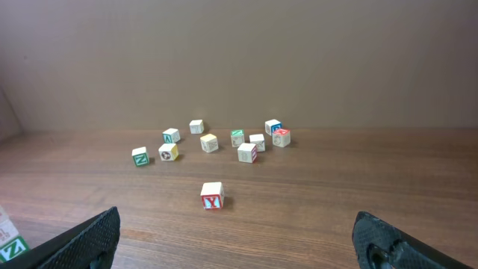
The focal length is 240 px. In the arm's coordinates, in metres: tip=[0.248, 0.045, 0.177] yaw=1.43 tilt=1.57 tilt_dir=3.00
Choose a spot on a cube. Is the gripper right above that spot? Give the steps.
Cube: at (213, 190)
Going straight down, the gripper lands: below the image
Error right in the image ≈ -0.057 m
Error up in the image ≈ 0.238 m
Image right, in the arm's axes = (cos(yaw), sin(yaw)) = (cos(1.43), sin(1.43)) = (0.140, 0.990)
Image up, in the arm's axes = (-sin(yaw), cos(yaw)) = (-0.990, 0.140)
Move = error right × image right + error up × image up = -0.057 × (0.140, 0.990) + 0.238 × (-0.990, 0.140) = (-0.244, -0.023) m
Goal = tip + move = (0.248, 0.045) + (-0.244, -0.023) = (0.004, 0.022) m
Distance to move = √((-0.244)² + (-0.023)²) = 0.245 m
Lined up (within 0.02 m)? 0.245 ≥ 0.02, so no
